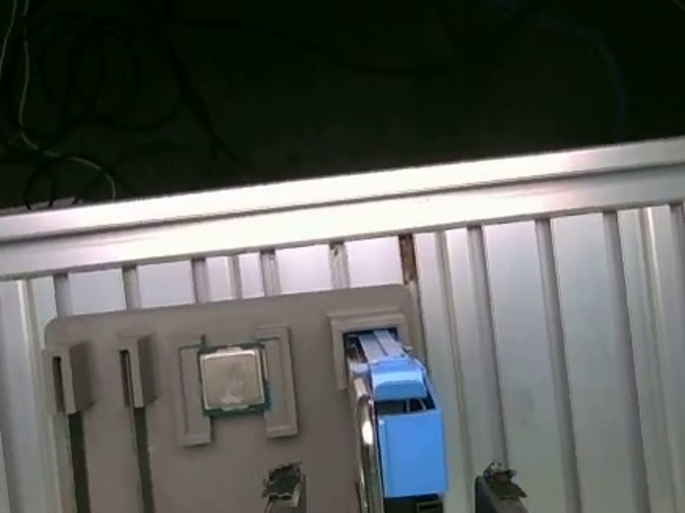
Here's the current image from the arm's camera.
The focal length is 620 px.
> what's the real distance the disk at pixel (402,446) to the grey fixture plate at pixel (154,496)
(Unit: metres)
Around 0.206 m
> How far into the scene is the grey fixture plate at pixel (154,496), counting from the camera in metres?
Around 0.343 m
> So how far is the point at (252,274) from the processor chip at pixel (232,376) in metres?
Around 0.058 m
